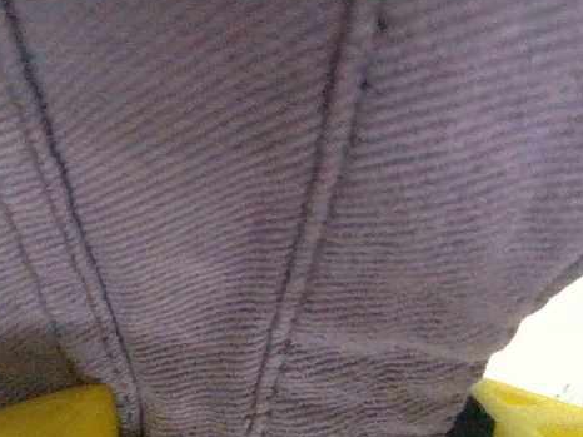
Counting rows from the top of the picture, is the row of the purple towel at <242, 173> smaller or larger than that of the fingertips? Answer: smaller
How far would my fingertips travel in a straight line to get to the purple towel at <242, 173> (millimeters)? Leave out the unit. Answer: 52
